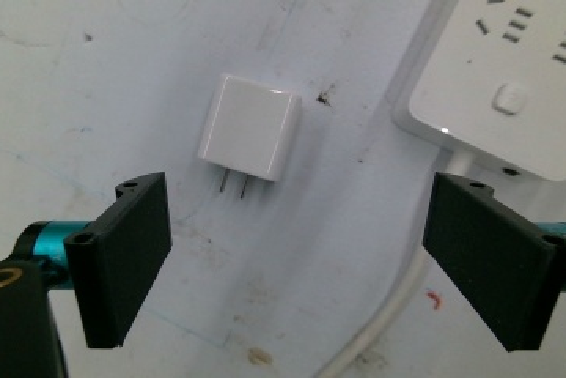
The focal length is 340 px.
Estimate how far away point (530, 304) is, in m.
0.07
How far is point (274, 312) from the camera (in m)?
0.21
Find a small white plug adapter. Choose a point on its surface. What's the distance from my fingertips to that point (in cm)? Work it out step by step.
Where the fingertips would meet: at (298, 208), depth ≈ 11.2 cm
Small white plug adapter: at (250, 126), depth ≈ 19.7 cm
Ahead = object depth - fingertip depth = 19.7 - 11.2 = 8.5 cm
Right of the fingertips ≈ -1.9 cm
Down from the fingertips ≈ -4.2 cm
Total distance = √(ahead² + right² + down²) = √(8.5² + (-1.9)² + (-4.2)²) = 9.7 cm
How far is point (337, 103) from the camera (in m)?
0.20
